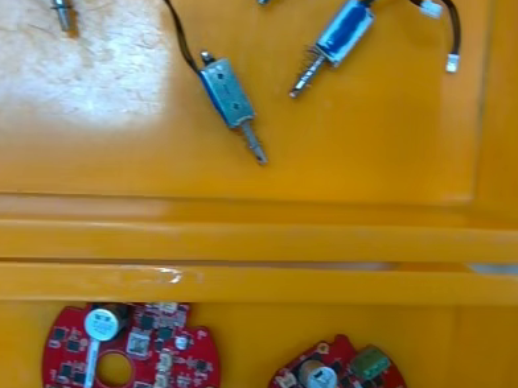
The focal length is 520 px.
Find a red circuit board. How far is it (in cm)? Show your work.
Position in the image: (189, 367)
Endpoints: (44, 386), (220, 380)
Size in the image = √((220 − 44)² + (386 − 380)²) = 176 px
True size ≈ 9.0 cm
Depth = focal length × true size ÷ size in the image = 520 × 9.0 ÷ 176 = 26.6 cm
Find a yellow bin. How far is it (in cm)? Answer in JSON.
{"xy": [482, 376], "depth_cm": 27.1}
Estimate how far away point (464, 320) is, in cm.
29.0
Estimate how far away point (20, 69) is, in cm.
23.7
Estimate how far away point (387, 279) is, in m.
0.216
